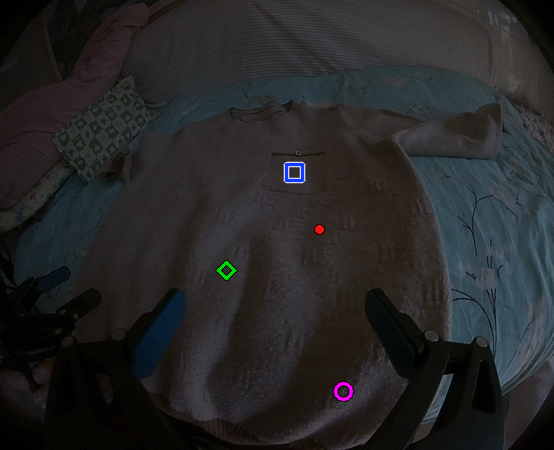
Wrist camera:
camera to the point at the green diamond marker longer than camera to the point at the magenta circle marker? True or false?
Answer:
True.
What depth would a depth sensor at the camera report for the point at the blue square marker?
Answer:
The point at the blue square marker sits about 247 mm away.
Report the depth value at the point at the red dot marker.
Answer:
Roughly 191 mm.
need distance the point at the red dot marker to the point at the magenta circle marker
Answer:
Around 137 mm, point to point.
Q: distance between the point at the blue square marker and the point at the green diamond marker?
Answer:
Estimated: 141 mm.
